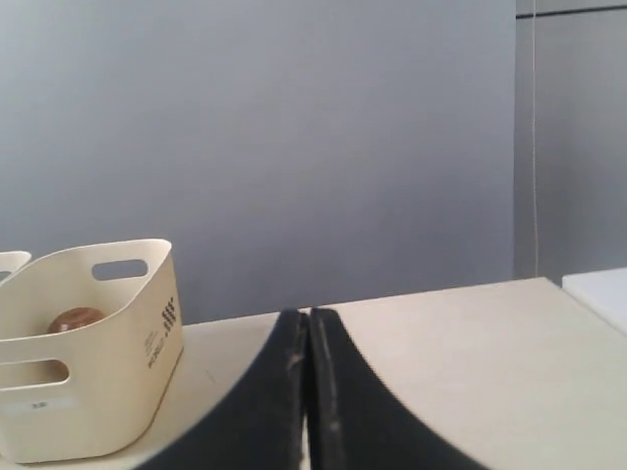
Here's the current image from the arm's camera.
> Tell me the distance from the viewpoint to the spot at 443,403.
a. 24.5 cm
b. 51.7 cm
b
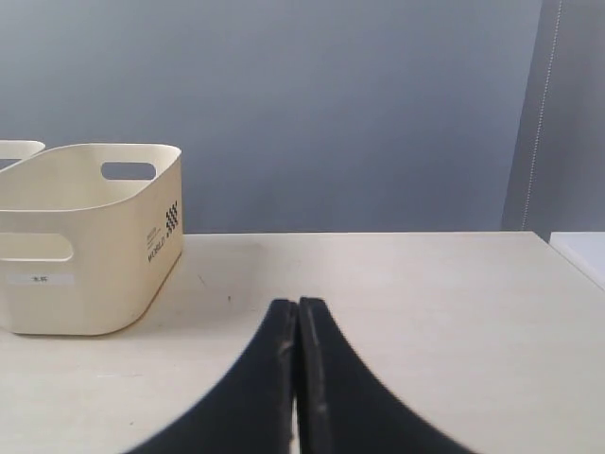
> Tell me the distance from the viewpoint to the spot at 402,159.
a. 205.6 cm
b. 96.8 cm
b
